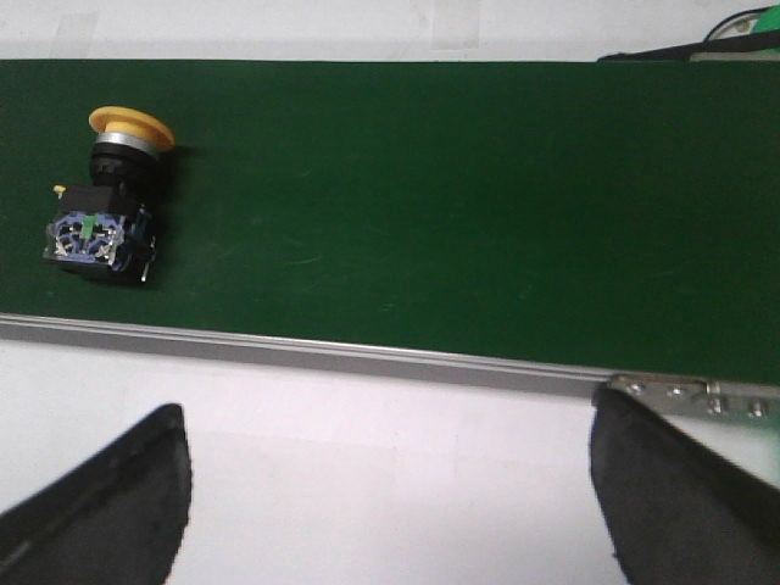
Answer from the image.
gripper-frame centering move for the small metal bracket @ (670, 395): 11.3 centimetres to the right; 5.8 centimetres down
